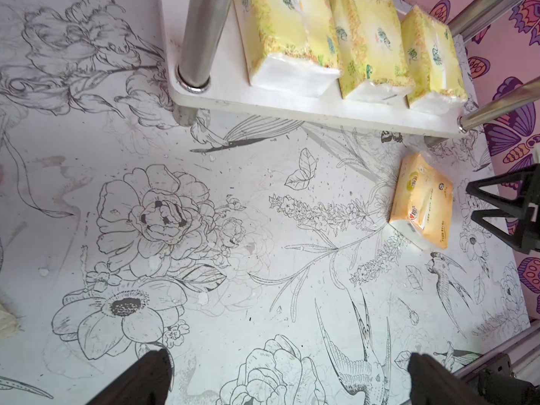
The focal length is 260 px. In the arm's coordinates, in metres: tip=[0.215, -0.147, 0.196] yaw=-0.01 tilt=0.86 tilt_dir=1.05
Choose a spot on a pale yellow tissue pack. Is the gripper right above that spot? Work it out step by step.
Pale yellow tissue pack: pixel (288, 28)
Where the gripper would land: (198, 321)
Error right in the image ≈ 0.035 m
Error up in the image ≈ 0.237 m
Image right, in the arm's axes = (cos(yaw), sin(yaw)) = (cos(-0.01), sin(-0.01)) = (1.000, -0.010)
Image up, in the arm's axes = (-sin(yaw), cos(yaw)) = (0.010, 1.000)
Move = error right · image right + error up · image up = 0.035 · (1.000, -0.010) + 0.237 · (0.010, 1.000) = (0.037, 0.237) m
New position = tip + move = (0.215, -0.147) + (0.037, 0.237) = (0.252, 0.090) m
Distance to move = √(0.037² + 0.237²) = 0.240 m
Lined up (within 0.02 m)? 0.240 ≥ 0.02, so no
